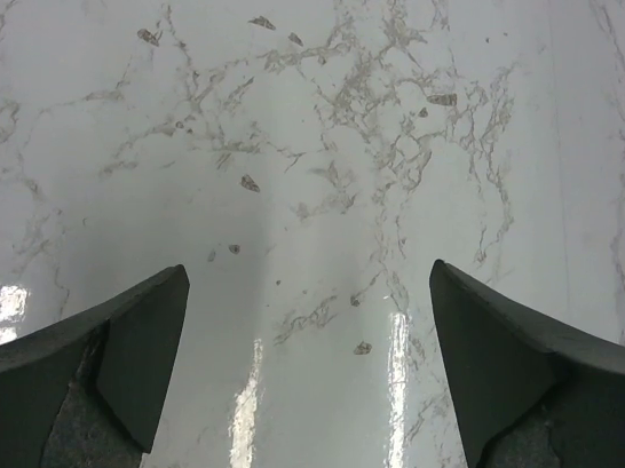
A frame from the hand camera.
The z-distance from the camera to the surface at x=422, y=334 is 10.1 inches.
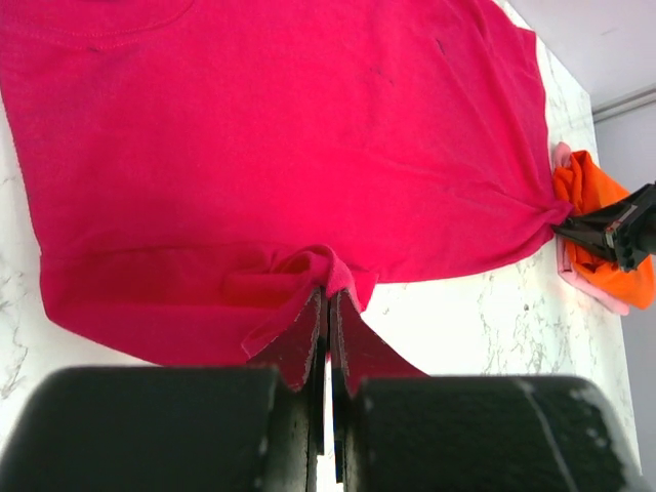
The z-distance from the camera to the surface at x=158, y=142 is 8.9 inches.
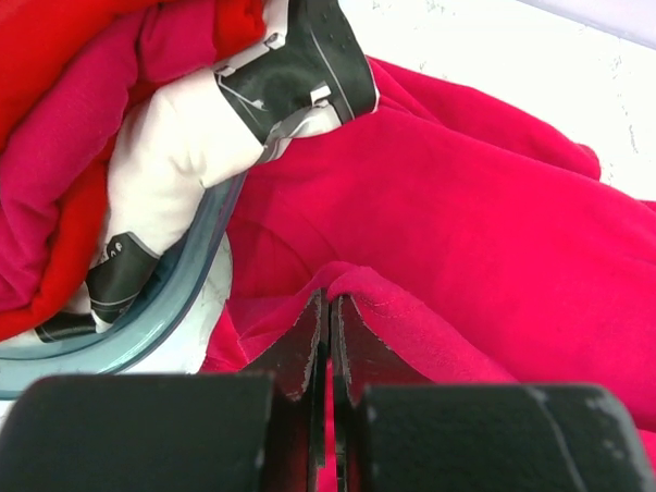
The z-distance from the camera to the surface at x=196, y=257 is 7.7 inches.
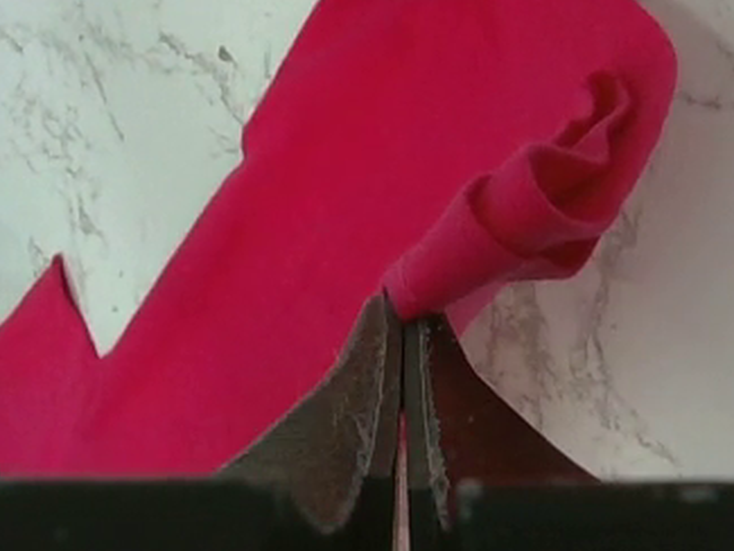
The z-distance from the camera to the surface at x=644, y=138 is 10.1 inches.
